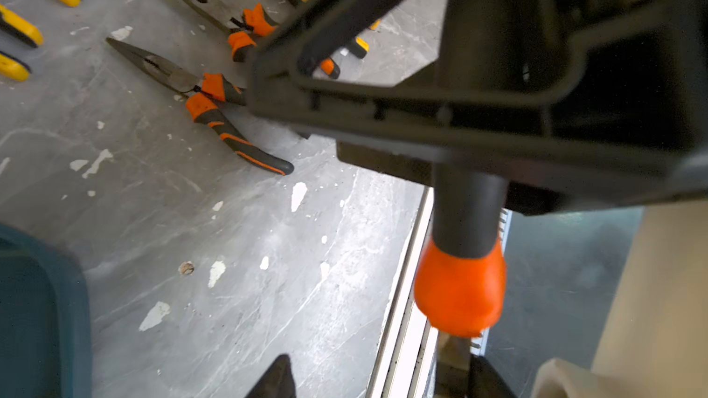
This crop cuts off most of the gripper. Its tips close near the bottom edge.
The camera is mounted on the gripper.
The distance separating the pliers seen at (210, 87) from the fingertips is 25 cm.
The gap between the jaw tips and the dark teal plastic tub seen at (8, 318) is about 26 cm.
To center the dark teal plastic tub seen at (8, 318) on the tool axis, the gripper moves 24 cm to the left and 7 cm down.
